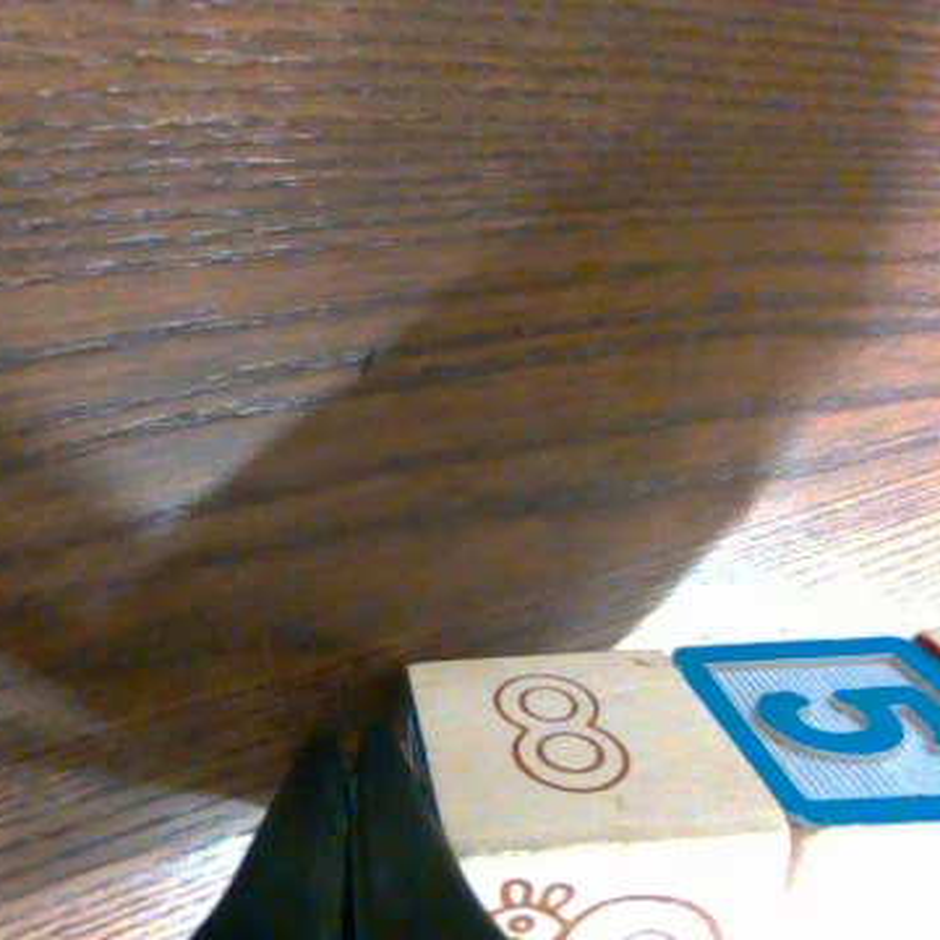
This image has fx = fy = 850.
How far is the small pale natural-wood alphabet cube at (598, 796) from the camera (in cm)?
8.1
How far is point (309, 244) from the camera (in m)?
0.08
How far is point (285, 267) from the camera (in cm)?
7.9
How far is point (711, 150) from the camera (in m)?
0.10
